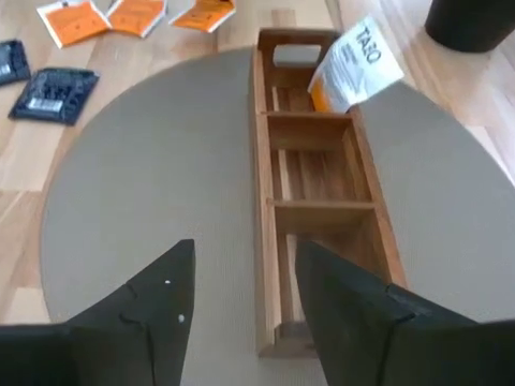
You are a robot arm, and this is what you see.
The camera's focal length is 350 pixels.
Wrist-cam up/down from the tool axis toward the white-faced packet: Up.
the white-faced packet offset left or right of the jaws: Right by 9.7 cm.
the white-faced packet depth value: 26.0 cm.
